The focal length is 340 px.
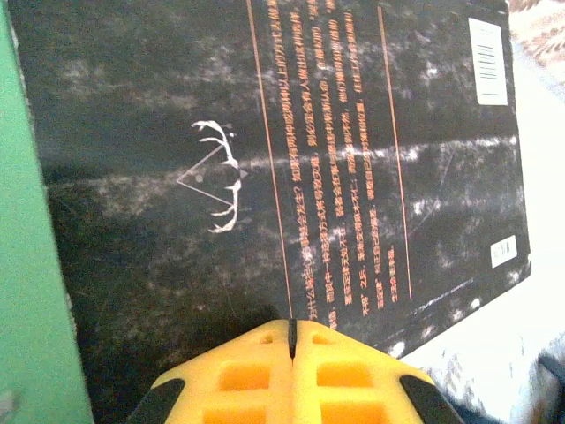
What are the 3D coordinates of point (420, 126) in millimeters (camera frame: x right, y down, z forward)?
(59, -37, 149)

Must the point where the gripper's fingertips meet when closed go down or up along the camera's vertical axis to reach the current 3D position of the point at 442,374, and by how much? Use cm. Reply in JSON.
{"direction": "down", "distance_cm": 4.6}

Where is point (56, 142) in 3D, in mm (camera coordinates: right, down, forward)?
(-52, -16, 77)

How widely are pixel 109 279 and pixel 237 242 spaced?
35 millimetres

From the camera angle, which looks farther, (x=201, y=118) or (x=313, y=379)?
(x=201, y=118)

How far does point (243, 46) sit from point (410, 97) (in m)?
0.078

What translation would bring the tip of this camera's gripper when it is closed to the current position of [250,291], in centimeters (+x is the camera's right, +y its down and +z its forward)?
(-1.2, -1.0, 1.0)

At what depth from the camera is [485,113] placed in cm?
18.1

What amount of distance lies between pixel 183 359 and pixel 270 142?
0.068 metres

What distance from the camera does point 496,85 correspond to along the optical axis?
0.616ft

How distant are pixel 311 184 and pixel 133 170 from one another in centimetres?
5.6

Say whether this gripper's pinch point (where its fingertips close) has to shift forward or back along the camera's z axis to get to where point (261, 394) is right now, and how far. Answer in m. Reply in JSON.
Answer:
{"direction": "back", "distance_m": 0.035}

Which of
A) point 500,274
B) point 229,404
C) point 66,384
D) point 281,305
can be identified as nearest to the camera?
point 229,404

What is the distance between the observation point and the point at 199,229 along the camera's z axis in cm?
9.5

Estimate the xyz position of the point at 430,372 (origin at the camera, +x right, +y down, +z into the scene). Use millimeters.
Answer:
(69, 76, 162)

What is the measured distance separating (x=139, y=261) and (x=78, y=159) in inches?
1.11

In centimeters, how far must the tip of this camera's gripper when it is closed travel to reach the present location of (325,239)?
3.8

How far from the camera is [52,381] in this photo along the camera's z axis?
77 millimetres

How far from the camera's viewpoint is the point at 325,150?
12.0 cm

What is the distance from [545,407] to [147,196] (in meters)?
0.301

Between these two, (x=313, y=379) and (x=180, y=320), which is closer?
(x=313, y=379)

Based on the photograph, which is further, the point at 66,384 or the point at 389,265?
the point at 389,265

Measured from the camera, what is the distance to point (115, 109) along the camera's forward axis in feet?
0.275

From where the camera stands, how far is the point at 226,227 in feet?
0.327

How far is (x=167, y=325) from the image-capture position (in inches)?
3.58

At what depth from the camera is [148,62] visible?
0.290 ft

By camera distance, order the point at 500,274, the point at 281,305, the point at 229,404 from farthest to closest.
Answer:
the point at 500,274
the point at 281,305
the point at 229,404
